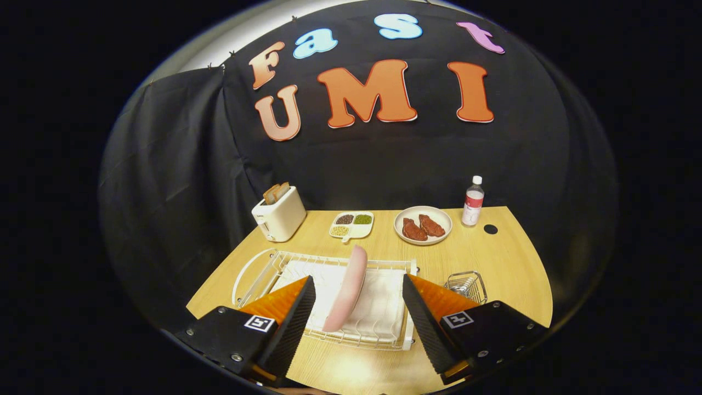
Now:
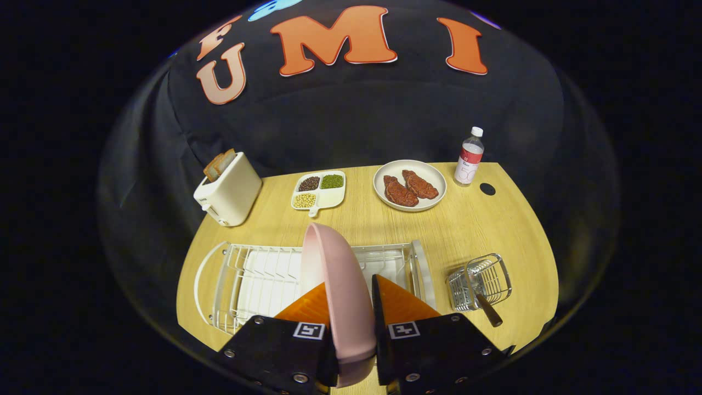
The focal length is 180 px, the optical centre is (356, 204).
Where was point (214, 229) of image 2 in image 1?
[260, 241]
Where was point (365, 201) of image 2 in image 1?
[386, 235]
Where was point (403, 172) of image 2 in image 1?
[419, 216]
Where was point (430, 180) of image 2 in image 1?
[440, 222]
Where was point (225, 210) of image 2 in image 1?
[275, 228]
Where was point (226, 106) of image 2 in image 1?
[282, 143]
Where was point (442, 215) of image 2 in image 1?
[445, 249]
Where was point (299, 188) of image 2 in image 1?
[337, 222]
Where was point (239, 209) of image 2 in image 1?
[286, 229]
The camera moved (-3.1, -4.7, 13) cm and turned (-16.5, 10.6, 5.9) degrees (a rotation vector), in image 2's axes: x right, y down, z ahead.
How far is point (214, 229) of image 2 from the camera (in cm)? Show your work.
Match in image 1: (260, 241)
Lens distortion: too large to triangulate
Estimated depth ≈ 43.1 cm
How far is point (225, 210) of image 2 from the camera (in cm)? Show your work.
Match in image 1: (275, 228)
Lens distortion: too large to triangulate
Estimated depth ≈ 37.3 cm
